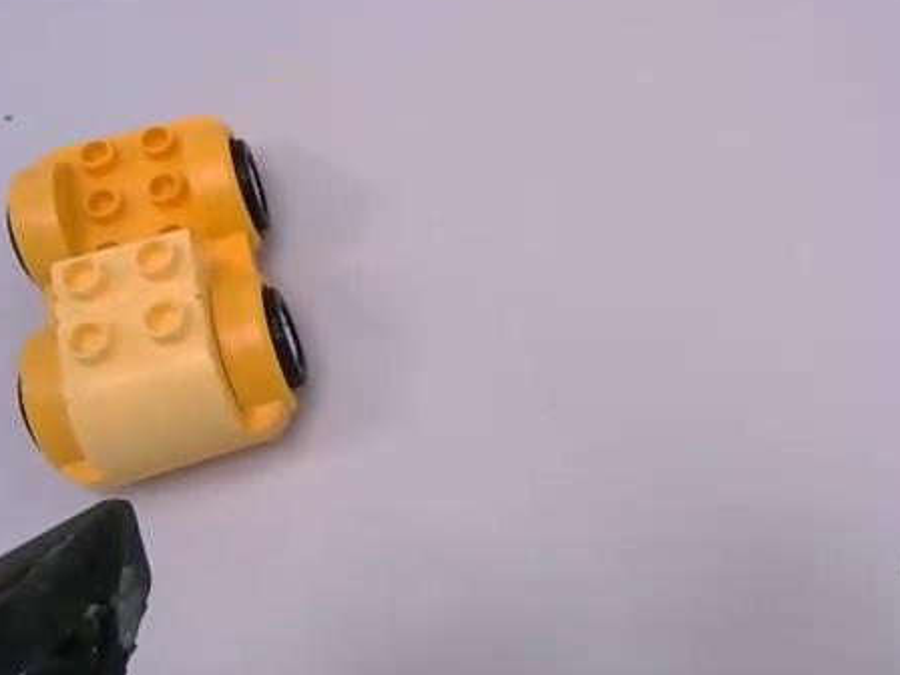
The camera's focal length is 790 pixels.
> width check, the paler sloped block vs 4 centimetres: is it wider
(yes/no)
Yes
